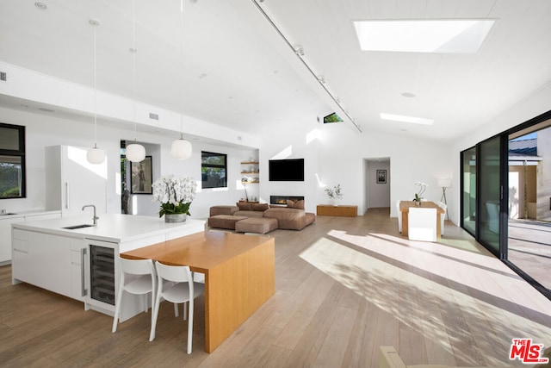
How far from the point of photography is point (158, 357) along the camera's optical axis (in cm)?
209

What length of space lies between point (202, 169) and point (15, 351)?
7.75 m

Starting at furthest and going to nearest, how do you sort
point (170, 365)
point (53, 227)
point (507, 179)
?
point (507, 179) → point (53, 227) → point (170, 365)

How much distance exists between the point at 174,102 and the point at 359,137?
22.6 feet

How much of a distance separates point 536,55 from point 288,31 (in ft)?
7.98

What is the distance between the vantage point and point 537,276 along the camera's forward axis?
3.67 meters

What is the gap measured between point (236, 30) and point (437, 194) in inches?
331

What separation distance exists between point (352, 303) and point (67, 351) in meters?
2.64

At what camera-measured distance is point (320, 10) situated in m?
2.60

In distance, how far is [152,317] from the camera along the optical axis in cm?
229

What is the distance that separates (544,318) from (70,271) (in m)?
4.78

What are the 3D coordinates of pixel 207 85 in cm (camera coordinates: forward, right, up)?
(623, -157, 225)

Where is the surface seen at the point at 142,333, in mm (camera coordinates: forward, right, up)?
(2410, -1179, -1328)

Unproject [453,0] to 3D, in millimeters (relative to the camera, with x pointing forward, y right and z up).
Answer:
(1948, 1274, 1314)

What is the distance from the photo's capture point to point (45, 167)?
5312 millimetres

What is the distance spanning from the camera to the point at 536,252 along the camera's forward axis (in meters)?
4.77

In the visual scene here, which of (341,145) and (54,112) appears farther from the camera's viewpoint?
(341,145)

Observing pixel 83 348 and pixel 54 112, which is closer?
pixel 83 348

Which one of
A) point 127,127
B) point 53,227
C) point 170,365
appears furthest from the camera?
point 127,127

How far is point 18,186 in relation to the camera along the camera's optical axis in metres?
4.98

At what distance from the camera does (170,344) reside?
226cm

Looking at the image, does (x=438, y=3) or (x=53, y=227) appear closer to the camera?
(x=438, y=3)

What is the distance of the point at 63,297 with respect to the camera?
3180 millimetres
